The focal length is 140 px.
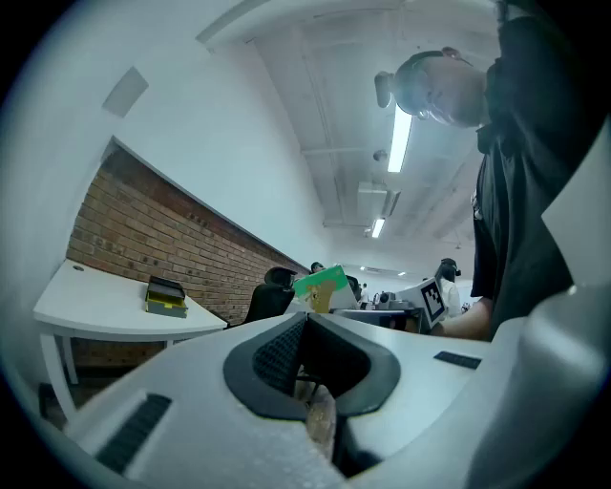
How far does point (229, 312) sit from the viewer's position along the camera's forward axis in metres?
1.381

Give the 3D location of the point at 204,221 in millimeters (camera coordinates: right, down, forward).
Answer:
(-862, -169, 1078)

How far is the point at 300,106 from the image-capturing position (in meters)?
1.567

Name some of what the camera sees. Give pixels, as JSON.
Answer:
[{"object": "open box", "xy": [165, 296]}]

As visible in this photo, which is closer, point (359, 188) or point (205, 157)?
point (205, 157)

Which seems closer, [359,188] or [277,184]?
[277,184]

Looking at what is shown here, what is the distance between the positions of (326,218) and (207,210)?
11.109 feet

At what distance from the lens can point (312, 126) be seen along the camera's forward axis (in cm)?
183.2

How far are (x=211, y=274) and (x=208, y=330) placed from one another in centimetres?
74.0

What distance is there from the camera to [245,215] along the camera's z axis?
134.1cm

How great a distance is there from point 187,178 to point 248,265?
1.151 m

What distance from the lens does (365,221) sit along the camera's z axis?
3.776 meters

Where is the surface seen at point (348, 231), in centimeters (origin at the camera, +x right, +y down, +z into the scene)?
(139.0, -30.3, 456.0)

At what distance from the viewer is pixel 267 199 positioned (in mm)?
1640

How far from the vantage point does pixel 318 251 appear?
12.616 feet

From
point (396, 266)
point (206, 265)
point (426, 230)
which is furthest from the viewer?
point (396, 266)

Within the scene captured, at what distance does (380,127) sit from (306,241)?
7.746 ft

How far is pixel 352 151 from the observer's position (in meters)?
2.096
